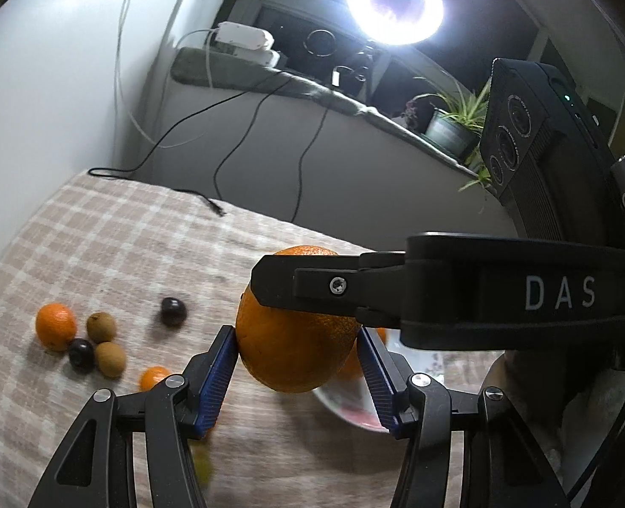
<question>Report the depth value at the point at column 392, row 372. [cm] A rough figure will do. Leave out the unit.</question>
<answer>8</answer>
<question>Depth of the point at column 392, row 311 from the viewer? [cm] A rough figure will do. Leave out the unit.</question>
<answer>6</answer>
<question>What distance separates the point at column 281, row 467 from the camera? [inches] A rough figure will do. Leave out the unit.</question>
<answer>5</answer>
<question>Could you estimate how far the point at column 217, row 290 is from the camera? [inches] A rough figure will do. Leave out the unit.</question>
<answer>9</answer>
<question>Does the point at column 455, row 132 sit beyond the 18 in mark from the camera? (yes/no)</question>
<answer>Yes.</answer>
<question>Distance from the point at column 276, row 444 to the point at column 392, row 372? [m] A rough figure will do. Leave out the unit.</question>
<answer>0.13</answer>
